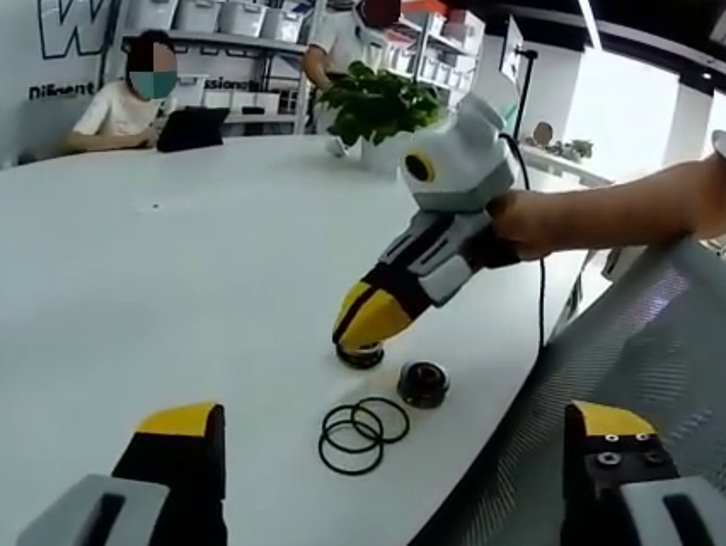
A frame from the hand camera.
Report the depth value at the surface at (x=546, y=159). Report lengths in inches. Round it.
The camera is 127 inches from the surface at (x=546, y=159).
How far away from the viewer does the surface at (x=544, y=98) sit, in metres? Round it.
It's 4.71 metres away.
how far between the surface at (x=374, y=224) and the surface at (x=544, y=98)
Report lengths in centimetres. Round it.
It comes to 565 centimetres.
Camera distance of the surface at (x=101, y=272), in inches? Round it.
14 inches from the camera.
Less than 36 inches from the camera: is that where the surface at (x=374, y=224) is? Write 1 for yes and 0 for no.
1
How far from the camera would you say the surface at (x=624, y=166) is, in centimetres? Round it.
Estimated at 422 centimetres.
